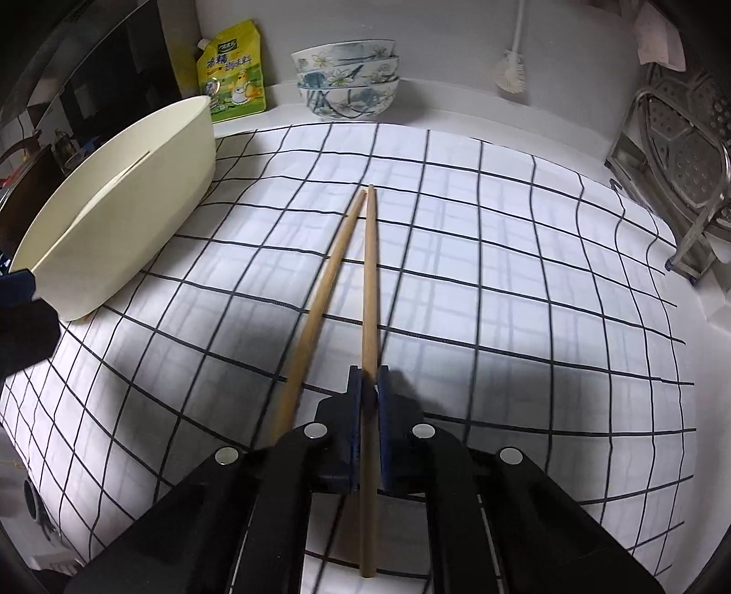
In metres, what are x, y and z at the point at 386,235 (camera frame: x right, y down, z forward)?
(0.013, -0.049, 0.175)

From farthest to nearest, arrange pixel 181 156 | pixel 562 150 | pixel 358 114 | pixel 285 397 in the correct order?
1. pixel 562 150
2. pixel 358 114
3. pixel 181 156
4. pixel 285 397

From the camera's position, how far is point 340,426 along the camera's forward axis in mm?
83

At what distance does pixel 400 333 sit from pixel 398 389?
29 millimetres

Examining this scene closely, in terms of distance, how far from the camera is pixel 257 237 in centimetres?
17.9

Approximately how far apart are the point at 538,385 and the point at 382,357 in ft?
0.273

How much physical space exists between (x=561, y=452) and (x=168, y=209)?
0.948 ft

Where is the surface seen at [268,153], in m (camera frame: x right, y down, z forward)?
(-0.097, -0.156, 0.233)

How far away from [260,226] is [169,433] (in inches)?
5.84

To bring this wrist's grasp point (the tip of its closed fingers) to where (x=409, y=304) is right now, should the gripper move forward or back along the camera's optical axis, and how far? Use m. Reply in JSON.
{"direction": "forward", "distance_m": 0.019}

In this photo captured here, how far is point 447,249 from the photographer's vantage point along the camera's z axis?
0.168 meters

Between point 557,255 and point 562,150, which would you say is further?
point 562,150

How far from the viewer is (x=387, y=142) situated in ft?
0.700

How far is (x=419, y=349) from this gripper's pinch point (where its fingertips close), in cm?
3.1

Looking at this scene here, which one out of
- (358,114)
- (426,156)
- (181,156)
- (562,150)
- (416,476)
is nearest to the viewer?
(416,476)

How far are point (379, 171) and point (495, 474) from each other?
22.0 centimetres

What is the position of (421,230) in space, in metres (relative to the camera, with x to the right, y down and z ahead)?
(0.036, -0.053, 0.177)

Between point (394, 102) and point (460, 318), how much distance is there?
0.343m

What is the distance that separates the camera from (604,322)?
0.136 m

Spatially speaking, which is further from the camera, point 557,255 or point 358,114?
point 358,114

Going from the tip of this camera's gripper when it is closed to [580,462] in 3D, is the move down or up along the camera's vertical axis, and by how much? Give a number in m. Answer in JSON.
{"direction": "down", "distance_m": 0.042}

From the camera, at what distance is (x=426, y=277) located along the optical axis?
15.7 centimetres

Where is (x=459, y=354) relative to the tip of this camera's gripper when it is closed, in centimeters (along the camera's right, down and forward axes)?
(4.5, -1.5, 0.4)

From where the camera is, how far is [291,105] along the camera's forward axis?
1.115 ft

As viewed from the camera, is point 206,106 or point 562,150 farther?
point 562,150

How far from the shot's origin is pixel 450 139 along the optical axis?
197mm

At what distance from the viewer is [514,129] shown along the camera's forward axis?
0.947ft
